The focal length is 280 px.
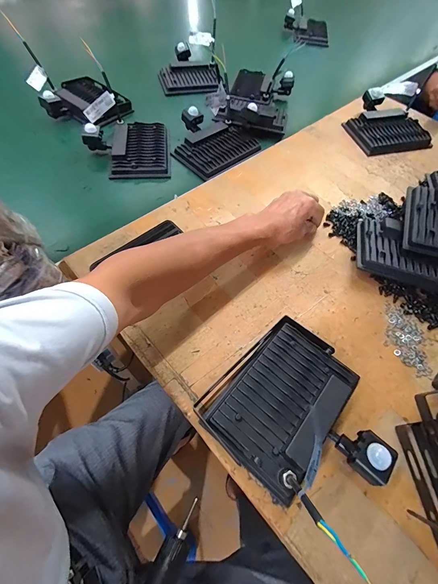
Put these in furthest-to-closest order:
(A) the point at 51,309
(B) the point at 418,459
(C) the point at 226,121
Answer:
1. (C) the point at 226,121
2. (B) the point at 418,459
3. (A) the point at 51,309

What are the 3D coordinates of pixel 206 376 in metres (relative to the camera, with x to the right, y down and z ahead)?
(-0.016, 0.111, 0.365)

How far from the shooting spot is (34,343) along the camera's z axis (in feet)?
0.67

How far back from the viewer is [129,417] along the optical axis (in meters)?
0.53

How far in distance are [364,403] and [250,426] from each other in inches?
6.33

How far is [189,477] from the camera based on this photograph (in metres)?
0.99

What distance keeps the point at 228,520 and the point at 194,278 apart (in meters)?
0.88

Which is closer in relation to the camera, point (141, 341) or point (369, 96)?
point (141, 341)

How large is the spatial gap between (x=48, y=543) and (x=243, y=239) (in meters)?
0.40

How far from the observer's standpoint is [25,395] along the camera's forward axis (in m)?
0.21

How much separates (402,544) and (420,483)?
0.212 ft

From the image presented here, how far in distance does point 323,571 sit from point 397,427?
17.9 centimetres

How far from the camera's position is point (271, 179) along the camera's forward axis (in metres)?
0.58

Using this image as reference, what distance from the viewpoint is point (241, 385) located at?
0.34 metres

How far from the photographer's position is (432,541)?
29.0 cm

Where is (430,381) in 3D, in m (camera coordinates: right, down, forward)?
(0.294, 0.124, 0.387)

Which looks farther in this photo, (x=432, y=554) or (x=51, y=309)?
(x=432, y=554)

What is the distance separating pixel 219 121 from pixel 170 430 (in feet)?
2.33

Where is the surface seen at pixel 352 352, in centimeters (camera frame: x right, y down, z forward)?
(19.1, 8.7, 39.9)

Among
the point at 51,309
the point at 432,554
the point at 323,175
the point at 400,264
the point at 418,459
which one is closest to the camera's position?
the point at 51,309

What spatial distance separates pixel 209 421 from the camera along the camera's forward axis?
324mm

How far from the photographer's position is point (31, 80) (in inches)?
25.37
